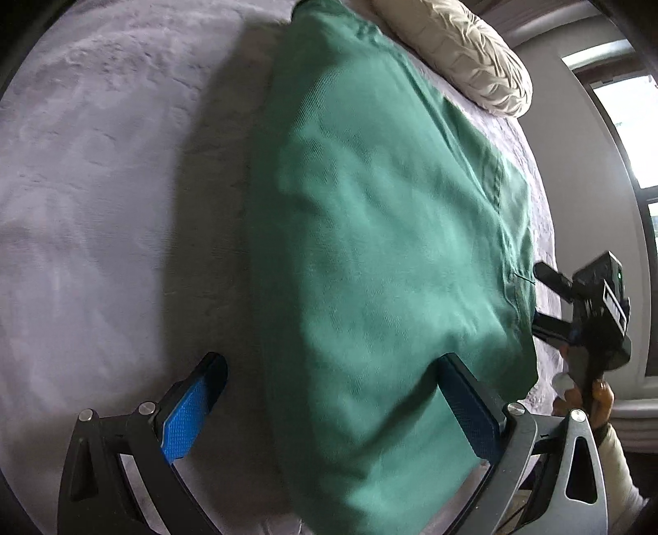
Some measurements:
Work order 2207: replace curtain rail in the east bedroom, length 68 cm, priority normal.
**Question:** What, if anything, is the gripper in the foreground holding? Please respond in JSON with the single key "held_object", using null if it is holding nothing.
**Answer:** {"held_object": null}

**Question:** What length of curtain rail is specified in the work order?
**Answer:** The work order specifies a curtain rail length of 68 cm.

**Question:** If I'm looking through this camera, how far away is the folded green garment at 370,247? In cm, please.
**Answer:** about 9.5 cm

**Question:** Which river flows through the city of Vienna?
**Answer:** The Danube flows through the city of Vienna.

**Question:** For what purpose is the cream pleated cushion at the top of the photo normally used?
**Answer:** Resting or decoration.

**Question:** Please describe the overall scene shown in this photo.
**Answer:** A piece of green fabric lies on a soft, greyish-lilac surface, with a cream pleated cushion behind it. Two black gripper fingers with blue pads extend in from the bottom of the view. On the right, a person's hand holds a black device near a window.

